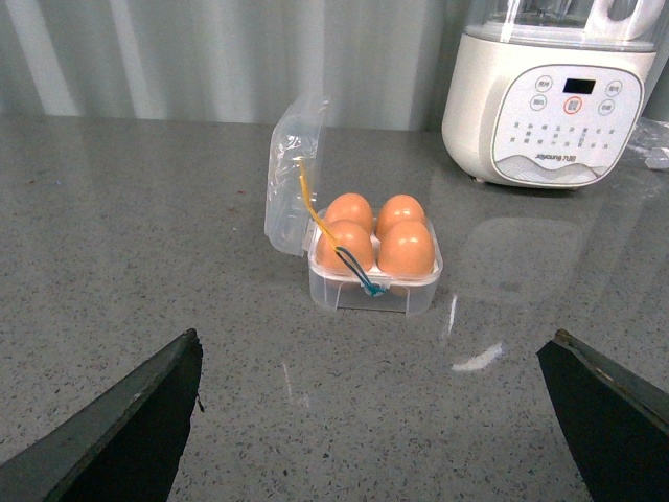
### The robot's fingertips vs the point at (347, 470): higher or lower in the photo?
Higher

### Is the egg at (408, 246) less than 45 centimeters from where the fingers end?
Yep

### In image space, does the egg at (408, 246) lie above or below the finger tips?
Above

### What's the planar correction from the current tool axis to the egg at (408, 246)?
Right: 4.3 centimeters / down: 7.0 centimeters

